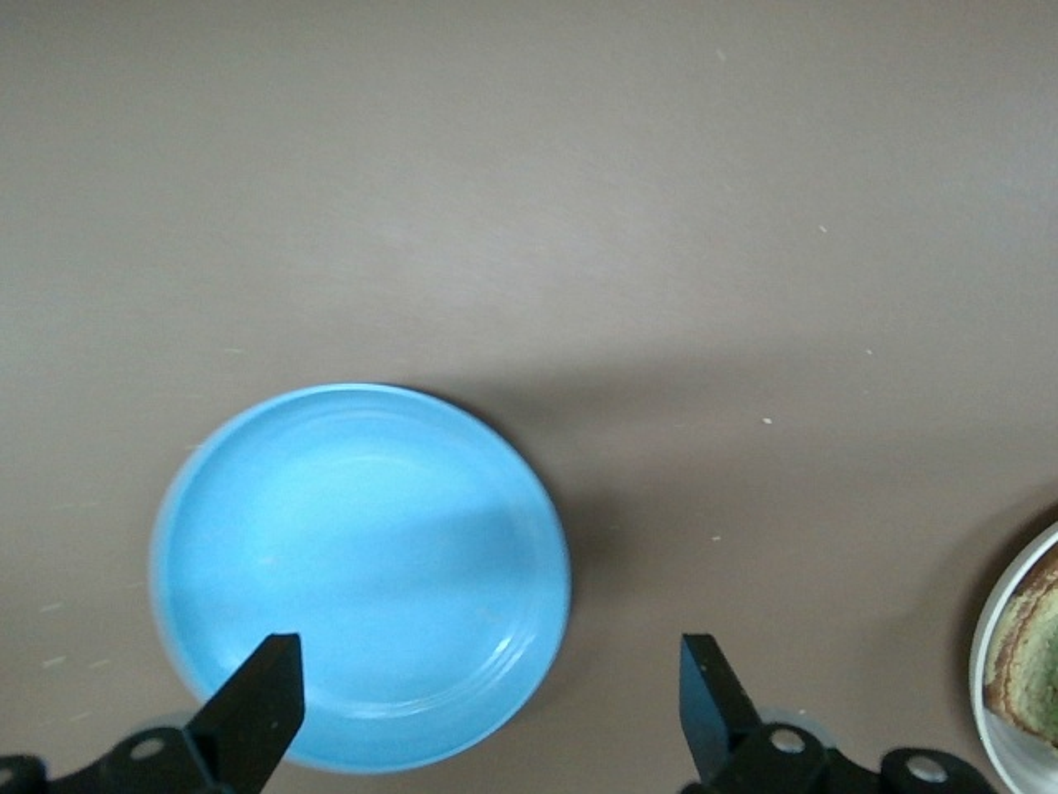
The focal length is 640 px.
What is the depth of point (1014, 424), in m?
0.328
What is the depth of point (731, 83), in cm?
30.3
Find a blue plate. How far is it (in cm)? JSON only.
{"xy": [354, 516], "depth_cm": 32.0}
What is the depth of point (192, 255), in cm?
30.9
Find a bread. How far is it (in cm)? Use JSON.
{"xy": [1022, 649], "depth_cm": 31.0}
